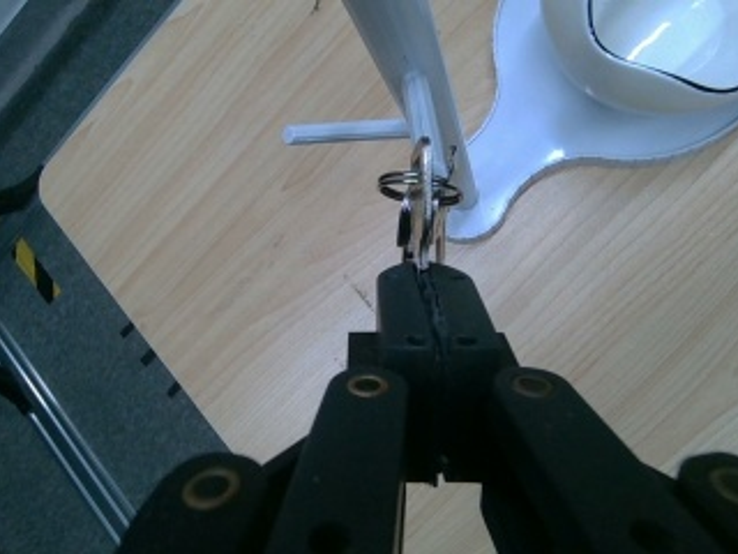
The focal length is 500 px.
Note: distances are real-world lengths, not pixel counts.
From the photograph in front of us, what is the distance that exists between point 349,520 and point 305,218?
322 mm

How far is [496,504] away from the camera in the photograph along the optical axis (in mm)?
76

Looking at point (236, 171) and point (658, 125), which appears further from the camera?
point (236, 171)

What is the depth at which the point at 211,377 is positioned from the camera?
1.224 ft

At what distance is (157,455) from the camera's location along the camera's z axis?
1112 mm

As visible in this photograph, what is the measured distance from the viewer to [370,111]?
0.35 meters

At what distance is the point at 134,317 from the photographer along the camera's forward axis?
15.59 inches

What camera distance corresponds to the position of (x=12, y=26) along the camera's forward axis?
1267 millimetres

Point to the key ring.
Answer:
[416, 183]

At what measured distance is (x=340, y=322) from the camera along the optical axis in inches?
13.75

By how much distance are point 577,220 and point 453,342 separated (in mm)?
261

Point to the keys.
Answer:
(418, 227)

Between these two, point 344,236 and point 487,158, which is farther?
point 344,236

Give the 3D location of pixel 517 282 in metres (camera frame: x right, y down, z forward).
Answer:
(0.095, 0.004, 0.320)

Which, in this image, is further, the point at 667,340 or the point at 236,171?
the point at 236,171

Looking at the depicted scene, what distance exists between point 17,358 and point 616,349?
1.39m

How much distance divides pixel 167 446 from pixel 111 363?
0.24 meters

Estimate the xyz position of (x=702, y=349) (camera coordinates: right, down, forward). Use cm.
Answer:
(19.5, 4.2, 29.0)

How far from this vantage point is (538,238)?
319 millimetres
